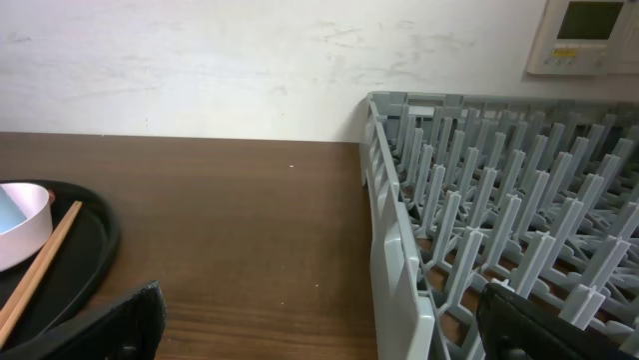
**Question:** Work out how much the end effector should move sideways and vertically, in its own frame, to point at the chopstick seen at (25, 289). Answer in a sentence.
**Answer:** The gripper should go 26 centimetres to the left and 14 centimetres down.

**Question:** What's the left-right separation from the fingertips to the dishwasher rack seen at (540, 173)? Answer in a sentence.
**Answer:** In the left-right direction, the dishwasher rack seen at (540, 173) is displaced from the claw by 23 centimetres to the right.

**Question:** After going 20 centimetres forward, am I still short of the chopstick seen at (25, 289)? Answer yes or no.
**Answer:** No.

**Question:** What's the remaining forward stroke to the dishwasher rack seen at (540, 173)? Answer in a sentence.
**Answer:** Looking down the gripper's axis, the fingertips are behind the dishwasher rack seen at (540, 173) by 23 centimetres.

